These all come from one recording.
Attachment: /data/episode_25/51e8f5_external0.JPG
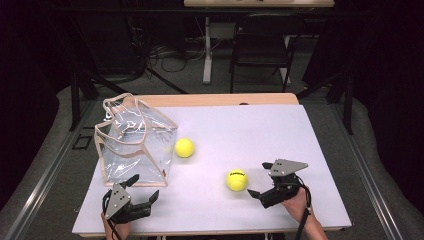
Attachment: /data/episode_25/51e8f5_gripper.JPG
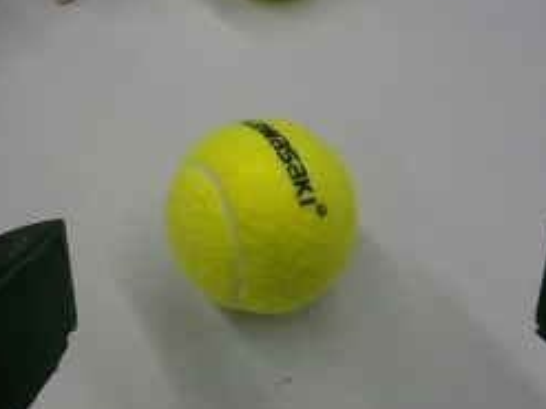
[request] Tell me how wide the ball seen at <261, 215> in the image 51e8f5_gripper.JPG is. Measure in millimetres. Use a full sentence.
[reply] To fit around the ball seen at <261, 215> in the image 51e8f5_gripper.JPG, the fingers should spread 62 millimeters.
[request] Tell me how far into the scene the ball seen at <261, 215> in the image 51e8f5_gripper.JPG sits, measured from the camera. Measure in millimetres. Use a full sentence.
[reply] The picture puts the ball seen at <261, 215> in the image 51e8f5_gripper.JPG at a depth of 137 millimeters.
